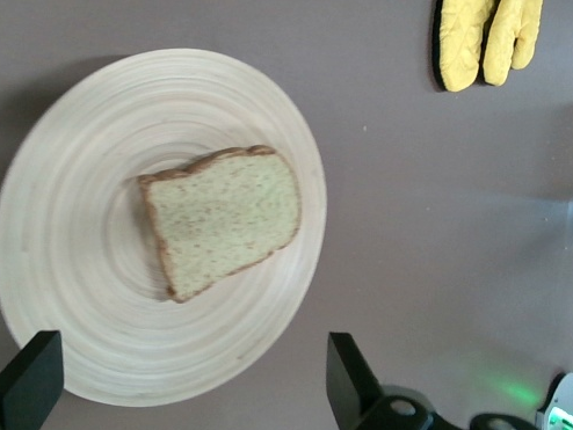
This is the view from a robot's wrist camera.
Question: which direction should the robot hand go, and how much, to face the bread at (223,218) straight on
(in centimetres) Tell me briefly.
Answer: Move 1.0 centimeters to the right and 1.6 centimeters up.

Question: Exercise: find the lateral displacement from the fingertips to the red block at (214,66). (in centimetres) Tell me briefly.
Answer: I don't see a red block.

Question: Distance from the end of the fingers to the plate at (80,255), please. (in centimetres) Tell me briefly.
Answer: It measures 21.3 centimeters.

